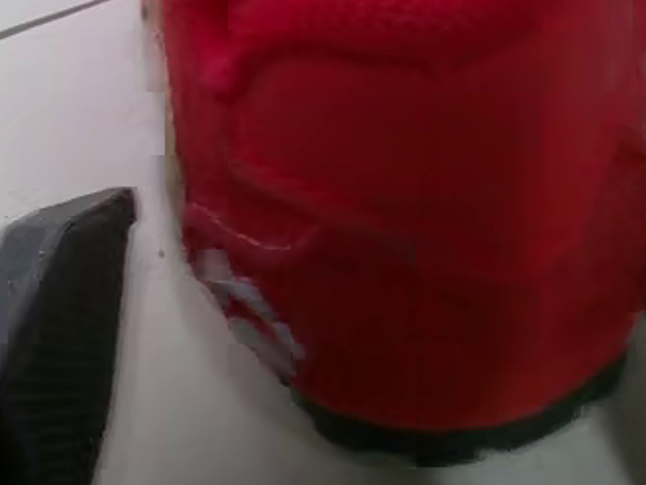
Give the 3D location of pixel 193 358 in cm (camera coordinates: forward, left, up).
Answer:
(10.8, 1.8, -1.6)

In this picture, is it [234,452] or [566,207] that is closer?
[566,207]

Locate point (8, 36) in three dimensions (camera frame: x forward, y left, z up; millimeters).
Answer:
(171, 73, 48)

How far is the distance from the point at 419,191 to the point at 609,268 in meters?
0.027

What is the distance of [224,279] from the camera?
82mm

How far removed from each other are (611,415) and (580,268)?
0.032 metres

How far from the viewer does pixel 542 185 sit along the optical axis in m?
0.065

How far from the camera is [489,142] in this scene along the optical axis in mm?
61

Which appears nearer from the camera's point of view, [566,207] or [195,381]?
[566,207]

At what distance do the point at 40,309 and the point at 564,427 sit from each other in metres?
0.065

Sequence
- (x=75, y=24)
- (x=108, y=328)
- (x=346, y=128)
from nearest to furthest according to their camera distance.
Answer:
1. (x=346, y=128)
2. (x=108, y=328)
3. (x=75, y=24)

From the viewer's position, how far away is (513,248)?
6.8 cm

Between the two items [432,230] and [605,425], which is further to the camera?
[605,425]

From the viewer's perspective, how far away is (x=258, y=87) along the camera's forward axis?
0.212 feet

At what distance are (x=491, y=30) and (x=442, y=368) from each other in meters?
0.036

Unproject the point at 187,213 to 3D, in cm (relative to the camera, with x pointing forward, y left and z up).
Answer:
(8.2, 1.5, 0.3)

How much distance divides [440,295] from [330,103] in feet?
0.072

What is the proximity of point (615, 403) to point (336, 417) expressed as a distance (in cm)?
3.5

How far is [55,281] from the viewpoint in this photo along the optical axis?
0.076 metres

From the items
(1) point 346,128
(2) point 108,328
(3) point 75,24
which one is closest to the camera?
(1) point 346,128

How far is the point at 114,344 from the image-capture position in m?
0.091

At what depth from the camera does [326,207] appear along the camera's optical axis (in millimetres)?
68

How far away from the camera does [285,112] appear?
0.213 ft
